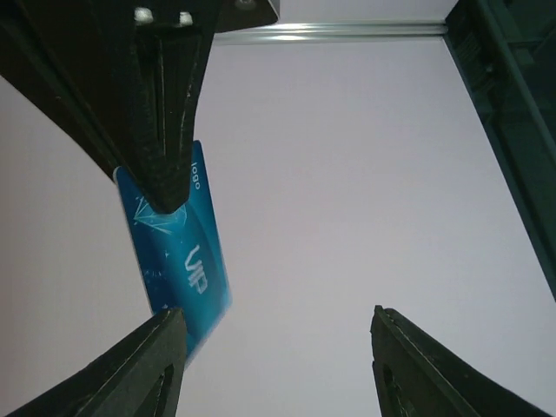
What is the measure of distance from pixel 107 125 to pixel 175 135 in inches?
0.98

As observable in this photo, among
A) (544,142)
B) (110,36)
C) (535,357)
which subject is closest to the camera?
(110,36)

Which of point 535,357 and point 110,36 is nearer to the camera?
point 110,36

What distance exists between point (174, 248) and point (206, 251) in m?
0.017

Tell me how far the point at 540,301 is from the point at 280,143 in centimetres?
50.1

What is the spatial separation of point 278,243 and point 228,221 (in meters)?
0.088

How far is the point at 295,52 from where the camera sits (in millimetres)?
679

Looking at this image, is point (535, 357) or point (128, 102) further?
point (535, 357)

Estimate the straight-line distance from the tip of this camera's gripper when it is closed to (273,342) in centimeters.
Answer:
43.0

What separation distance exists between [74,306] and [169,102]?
0.487 meters

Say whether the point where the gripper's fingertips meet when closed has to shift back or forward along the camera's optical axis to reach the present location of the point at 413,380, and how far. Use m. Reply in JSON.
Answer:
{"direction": "back", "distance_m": 0.027}

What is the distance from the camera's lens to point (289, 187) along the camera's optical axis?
1.894ft

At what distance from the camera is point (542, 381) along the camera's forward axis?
0.507 meters

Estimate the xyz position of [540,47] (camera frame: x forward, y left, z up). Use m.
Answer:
(1.903, -1.492, 0.892)

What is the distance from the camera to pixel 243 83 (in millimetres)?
641

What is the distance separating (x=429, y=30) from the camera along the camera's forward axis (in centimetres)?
71.4

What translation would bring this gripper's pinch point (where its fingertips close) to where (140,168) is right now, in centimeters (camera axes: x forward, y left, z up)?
(1.0, 4.2, 4.5)

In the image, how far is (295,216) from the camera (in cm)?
56.0

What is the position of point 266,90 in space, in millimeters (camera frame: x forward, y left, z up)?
(640, 17, 216)

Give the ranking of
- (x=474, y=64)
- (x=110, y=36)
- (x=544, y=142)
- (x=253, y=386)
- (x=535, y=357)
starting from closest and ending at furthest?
1. (x=110, y=36)
2. (x=253, y=386)
3. (x=535, y=357)
4. (x=544, y=142)
5. (x=474, y=64)

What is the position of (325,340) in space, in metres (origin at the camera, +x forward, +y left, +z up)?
(0.500, -0.073, -0.198)

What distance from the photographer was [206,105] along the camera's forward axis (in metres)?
0.616

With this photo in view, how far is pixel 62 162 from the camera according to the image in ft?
1.852

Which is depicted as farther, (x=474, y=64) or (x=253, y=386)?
(x=474, y=64)

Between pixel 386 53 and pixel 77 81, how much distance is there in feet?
2.395

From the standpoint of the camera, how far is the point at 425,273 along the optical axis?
546mm

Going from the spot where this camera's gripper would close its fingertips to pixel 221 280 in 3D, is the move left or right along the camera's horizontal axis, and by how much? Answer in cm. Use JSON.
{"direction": "left", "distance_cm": 2.4}
